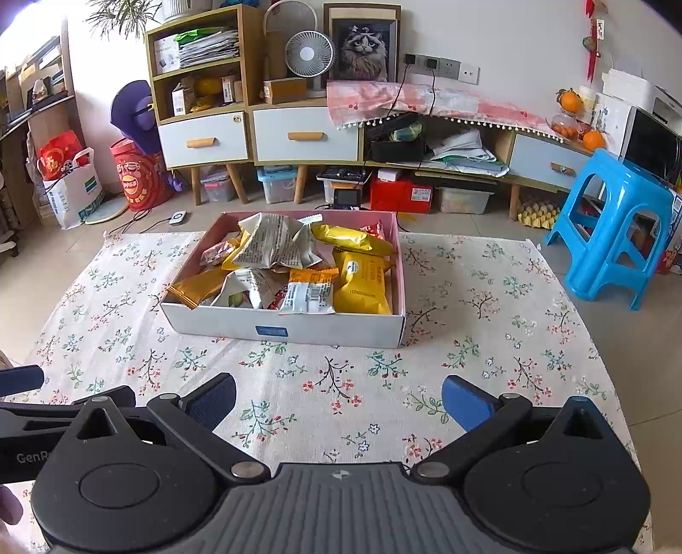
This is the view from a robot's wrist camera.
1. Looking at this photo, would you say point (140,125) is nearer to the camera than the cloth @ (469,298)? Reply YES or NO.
NO
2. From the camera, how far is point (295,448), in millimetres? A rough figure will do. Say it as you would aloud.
two hundred thirty-five millimetres
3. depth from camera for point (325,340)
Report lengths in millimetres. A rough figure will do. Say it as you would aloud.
three hundred seven millimetres
